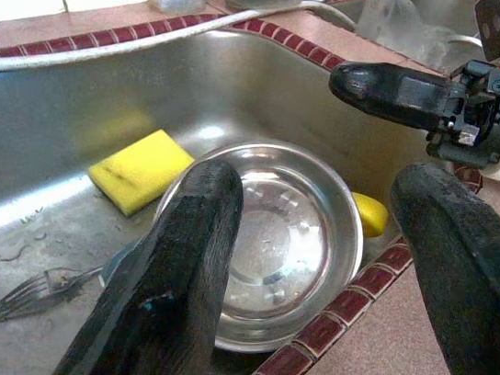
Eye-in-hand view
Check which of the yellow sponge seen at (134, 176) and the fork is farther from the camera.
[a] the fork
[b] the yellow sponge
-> [b] the yellow sponge
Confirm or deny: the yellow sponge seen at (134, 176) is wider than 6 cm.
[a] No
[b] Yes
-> [b] Yes
